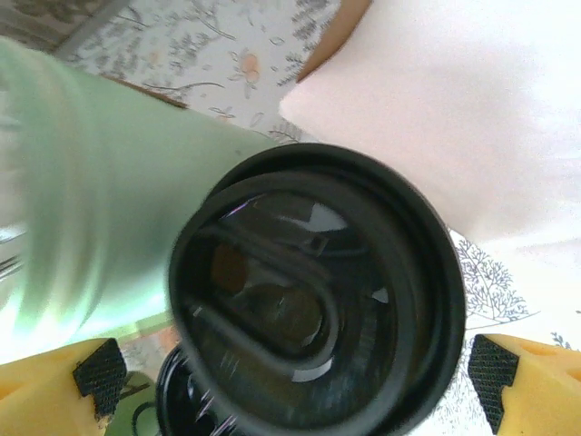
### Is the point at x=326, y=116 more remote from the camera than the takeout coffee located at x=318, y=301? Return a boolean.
true

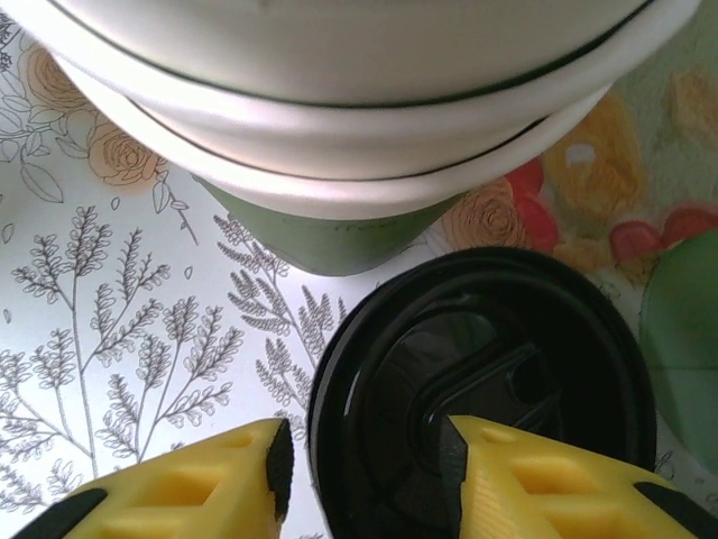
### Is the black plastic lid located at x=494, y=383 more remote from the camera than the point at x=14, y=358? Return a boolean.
false

